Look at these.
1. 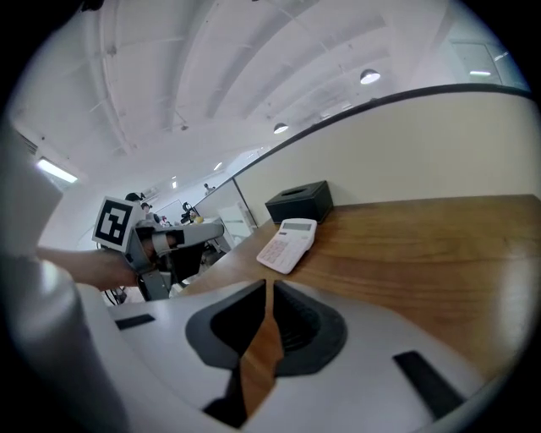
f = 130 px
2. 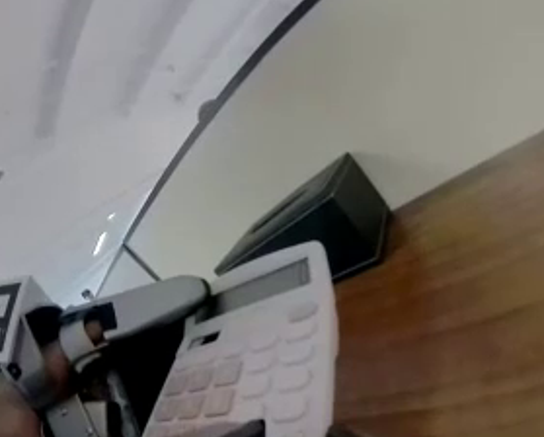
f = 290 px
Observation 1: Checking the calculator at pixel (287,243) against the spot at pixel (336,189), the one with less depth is the calculator at pixel (287,243).
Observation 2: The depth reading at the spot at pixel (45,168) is 3487mm.
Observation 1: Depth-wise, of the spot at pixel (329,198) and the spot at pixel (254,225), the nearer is the spot at pixel (329,198).
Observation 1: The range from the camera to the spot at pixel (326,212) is 382mm.
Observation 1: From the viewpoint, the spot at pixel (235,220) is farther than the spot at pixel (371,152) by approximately 556mm.
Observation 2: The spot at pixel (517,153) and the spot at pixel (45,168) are 4628mm apart.
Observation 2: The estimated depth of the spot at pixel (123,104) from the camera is 4105mm.
